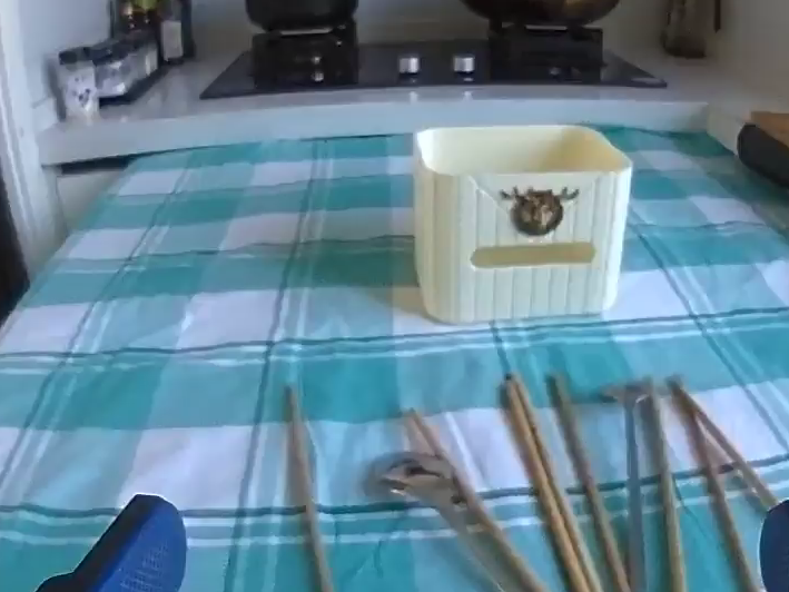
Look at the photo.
Query: Is the cream utensil holder at (521,216) less wide than 8 centimeters?
Result: no
Query: For horizontal centring in the photo, must the cream utensil holder at (521,216) travel left or right?
Result: left
